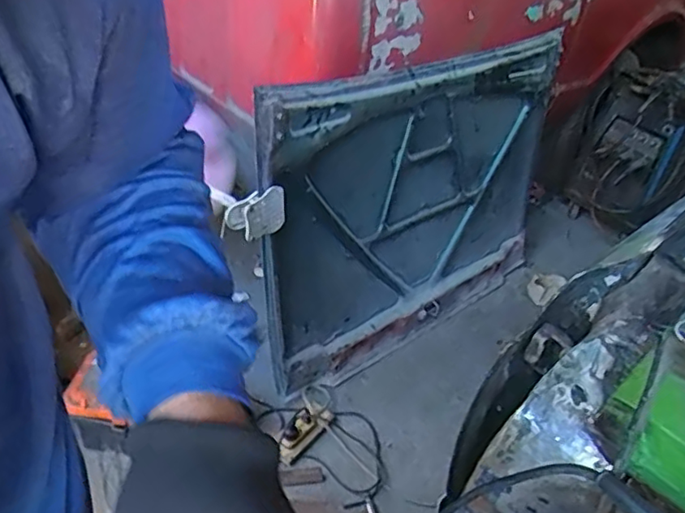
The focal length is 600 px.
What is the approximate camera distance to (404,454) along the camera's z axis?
65.16 inches

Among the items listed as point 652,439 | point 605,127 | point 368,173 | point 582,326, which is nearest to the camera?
point 652,439

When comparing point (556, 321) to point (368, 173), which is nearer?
point (556, 321)

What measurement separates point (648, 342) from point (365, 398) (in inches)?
52.89

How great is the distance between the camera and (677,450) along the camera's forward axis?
1.238 feet

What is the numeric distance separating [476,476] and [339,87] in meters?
1.042

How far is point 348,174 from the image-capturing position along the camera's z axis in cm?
152.9

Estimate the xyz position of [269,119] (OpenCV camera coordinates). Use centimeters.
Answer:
(-15.5, -28.8, 126.0)

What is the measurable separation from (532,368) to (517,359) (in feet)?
0.065

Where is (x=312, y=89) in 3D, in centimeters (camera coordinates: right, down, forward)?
(-6.5, -36.7, 131.5)

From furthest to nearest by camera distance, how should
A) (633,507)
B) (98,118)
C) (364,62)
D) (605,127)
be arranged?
(605,127)
(364,62)
(633,507)
(98,118)

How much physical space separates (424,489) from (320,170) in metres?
0.867

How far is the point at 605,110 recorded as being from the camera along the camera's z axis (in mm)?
2267

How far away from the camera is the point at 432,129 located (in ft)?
5.313

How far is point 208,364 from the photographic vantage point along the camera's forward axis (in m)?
0.295

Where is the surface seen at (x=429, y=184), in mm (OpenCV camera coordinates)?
(266, -219, 1823)

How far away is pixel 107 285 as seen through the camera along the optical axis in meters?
0.333

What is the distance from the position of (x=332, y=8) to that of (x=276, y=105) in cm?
27.5

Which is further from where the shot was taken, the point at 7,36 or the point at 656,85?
the point at 656,85

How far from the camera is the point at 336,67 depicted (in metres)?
1.383

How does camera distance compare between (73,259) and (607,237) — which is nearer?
(73,259)

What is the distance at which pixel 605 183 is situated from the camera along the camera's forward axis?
7.920ft

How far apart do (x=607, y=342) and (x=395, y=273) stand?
53.01 inches
